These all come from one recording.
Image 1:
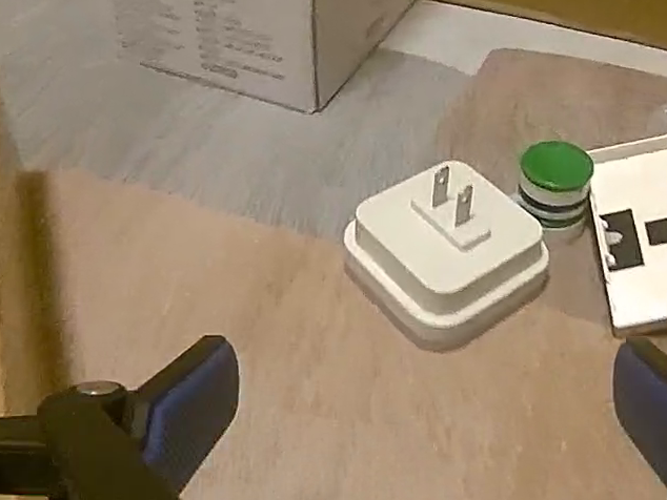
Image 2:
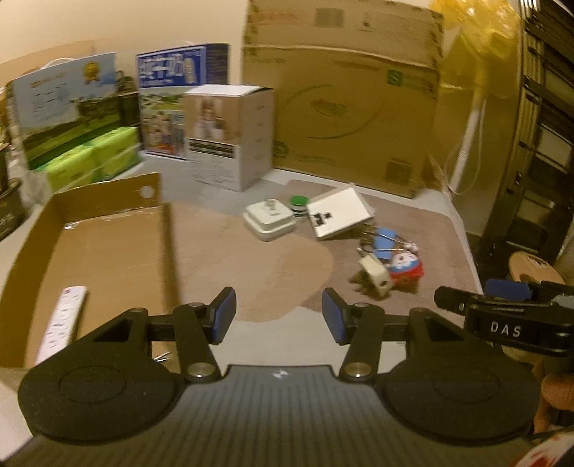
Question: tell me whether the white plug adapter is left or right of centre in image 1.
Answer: Right.

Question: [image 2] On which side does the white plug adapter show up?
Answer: Right.

